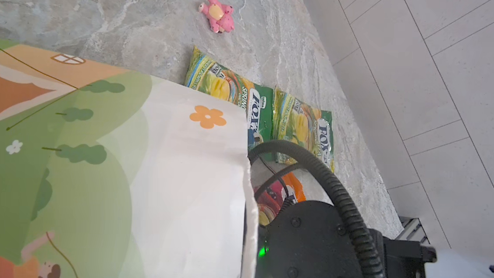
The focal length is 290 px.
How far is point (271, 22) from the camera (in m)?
0.619
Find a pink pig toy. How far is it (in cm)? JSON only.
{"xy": [218, 12], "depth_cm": 51.0}
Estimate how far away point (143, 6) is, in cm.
45.0
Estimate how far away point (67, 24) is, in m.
0.377
